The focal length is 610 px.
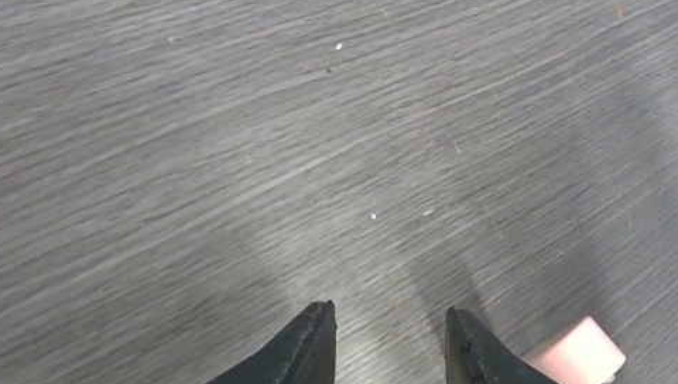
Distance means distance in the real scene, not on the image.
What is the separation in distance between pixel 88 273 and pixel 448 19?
148mm

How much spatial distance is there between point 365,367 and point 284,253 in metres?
0.047

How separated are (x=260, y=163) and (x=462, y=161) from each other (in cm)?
7.6

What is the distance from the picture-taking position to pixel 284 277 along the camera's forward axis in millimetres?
192

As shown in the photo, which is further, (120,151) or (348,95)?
(348,95)

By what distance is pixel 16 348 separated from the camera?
16.2 centimetres

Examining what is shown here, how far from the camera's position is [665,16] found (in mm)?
276

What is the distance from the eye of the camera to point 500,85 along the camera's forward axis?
23.3 cm

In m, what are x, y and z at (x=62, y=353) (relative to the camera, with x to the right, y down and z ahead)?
(-0.073, 0.043, 0.166)

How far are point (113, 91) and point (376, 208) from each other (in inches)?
3.42

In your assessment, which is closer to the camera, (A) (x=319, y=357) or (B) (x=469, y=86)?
(A) (x=319, y=357)

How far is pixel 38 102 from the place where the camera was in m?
0.171

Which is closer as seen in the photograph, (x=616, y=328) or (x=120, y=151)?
(x=120, y=151)

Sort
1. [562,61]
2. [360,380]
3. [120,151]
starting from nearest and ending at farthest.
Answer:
[120,151] < [360,380] < [562,61]

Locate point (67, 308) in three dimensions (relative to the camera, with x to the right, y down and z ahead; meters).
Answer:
(-0.072, 0.031, 0.168)

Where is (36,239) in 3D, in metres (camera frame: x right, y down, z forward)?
(-0.079, 0.013, 0.167)

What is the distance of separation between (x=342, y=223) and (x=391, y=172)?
1.01 inches

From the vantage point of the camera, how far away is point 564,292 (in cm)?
23.7

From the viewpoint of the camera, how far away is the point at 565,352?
0.155m

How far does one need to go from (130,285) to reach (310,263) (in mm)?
53

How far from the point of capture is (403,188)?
21.2 cm

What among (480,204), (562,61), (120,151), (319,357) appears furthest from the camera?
(562,61)

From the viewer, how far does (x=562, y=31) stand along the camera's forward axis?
0.249 metres
